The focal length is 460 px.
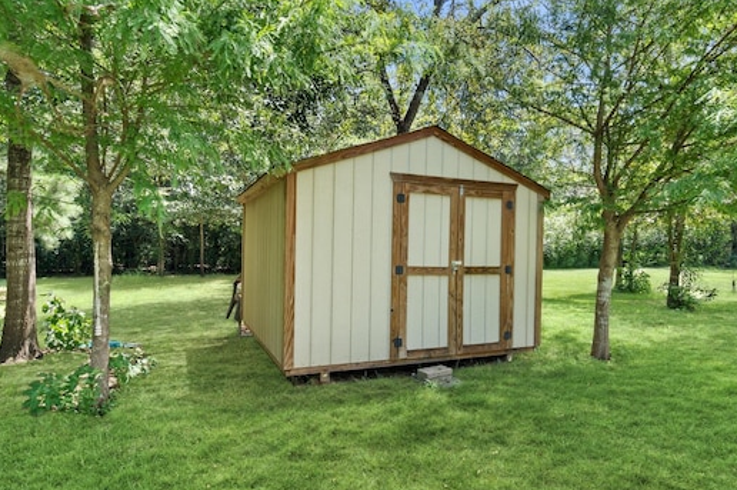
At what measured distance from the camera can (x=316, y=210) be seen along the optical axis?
13.7ft

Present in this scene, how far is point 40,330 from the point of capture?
258 inches

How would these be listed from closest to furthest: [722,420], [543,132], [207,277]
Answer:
[722,420]
[543,132]
[207,277]

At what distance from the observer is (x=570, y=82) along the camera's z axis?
501 centimetres

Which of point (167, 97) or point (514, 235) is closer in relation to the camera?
point (167, 97)

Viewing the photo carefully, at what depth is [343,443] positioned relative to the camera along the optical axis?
2991mm

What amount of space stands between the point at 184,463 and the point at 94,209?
1997 mm

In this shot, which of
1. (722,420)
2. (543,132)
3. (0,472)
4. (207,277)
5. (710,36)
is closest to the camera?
(0,472)

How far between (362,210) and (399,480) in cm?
246

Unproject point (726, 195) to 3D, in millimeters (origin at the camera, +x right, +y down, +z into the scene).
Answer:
(2579, -359, 3272)

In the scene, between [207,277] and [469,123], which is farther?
[207,277]

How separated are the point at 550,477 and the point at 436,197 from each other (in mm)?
2786

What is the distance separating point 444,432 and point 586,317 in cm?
612

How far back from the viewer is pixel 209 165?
369 cm

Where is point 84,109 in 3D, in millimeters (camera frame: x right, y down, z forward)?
(-2086, -998, 3518)

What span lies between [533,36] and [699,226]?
227 inches

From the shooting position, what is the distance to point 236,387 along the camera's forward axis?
4.10 m

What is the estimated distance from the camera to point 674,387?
419 cm

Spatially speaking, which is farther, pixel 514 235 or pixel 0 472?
pixel 514 235

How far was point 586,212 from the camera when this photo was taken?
4954mm

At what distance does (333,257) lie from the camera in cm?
425

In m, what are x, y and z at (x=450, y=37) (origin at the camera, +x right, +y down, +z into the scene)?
(1.14, -2.84, 6.42)

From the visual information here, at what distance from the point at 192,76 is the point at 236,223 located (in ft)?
37.0
